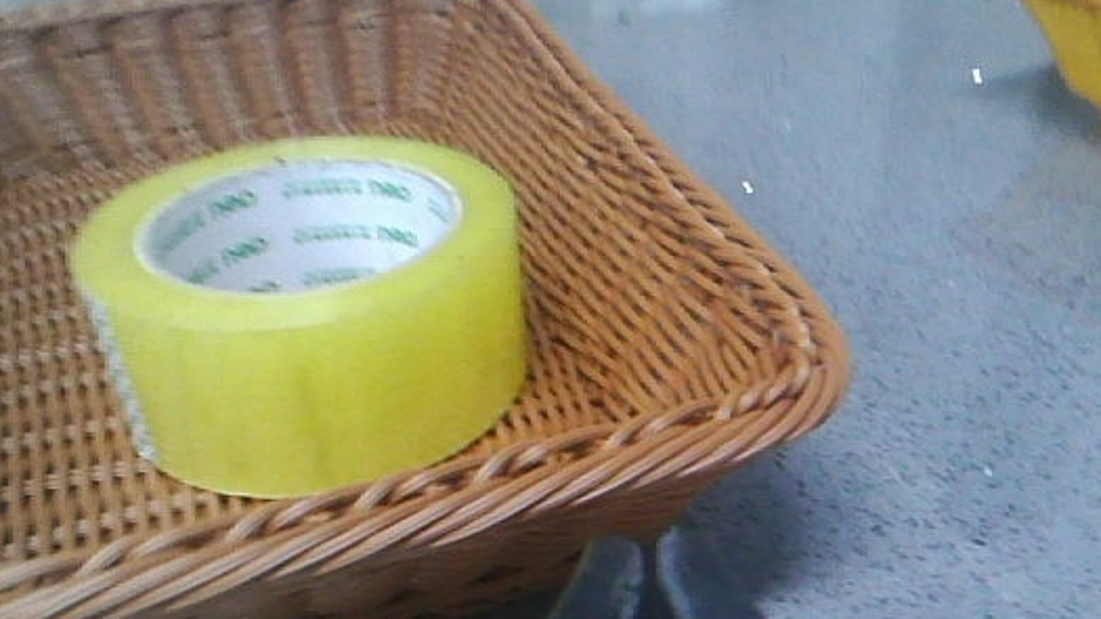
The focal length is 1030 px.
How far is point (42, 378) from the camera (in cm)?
30.8
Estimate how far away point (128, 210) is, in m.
0.278
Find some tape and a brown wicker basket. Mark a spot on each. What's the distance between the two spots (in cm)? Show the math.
Tape: pixel (307, 301), depth ~ 24.3 cm
Brown wicker basket: pixel (128, 586), depth ~ 16.6 cm
Gap across the image ~ 5.0 cm
Depth gap = 24.3 - 16.6 = 7.7 cm
Straight-line distance = sqrt(gap across the image**2 + depth gap**2) = sqrt(5.0**2 + 7.7**2) = 9.2 cm
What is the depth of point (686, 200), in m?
0.286
